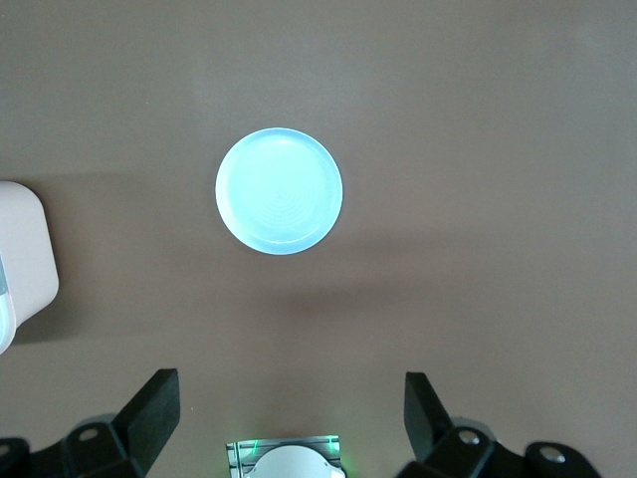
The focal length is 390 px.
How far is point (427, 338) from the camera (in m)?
0.641
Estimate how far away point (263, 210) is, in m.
0.582
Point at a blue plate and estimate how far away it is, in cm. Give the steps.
Location: (280, 184)
Edges: (279, 128), (279, 254)
Apparent size = 254 - 128 = 126 px
Real size ≈ 18.4 cm
Distance from the camera = focal length · real size / apparent size = 390 · 18.4 / 126 = 57.0 cm
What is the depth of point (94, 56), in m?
0.531
